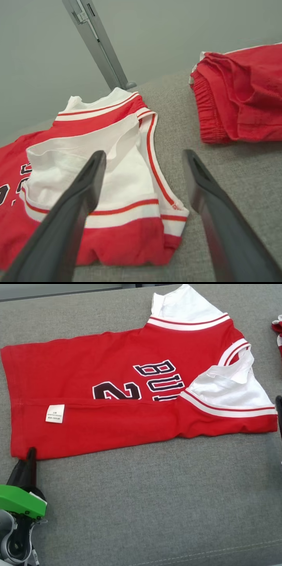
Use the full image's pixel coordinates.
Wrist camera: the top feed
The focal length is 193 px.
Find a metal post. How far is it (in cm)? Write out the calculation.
Pixel: (94, 38)
Edge pixels: (87, 49), (108, 37)
Size in the image = sqrt((108 - 87)**2 + (49 - 37)**2) = 24 px
Physical size ~ 7.3 cm
Distance = focal length * physical size / size in the image = 193 * 7.3 / 24 = 58.7 cm
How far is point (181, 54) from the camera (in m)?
0.62
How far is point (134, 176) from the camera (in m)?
0.16
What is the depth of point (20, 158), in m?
0.30
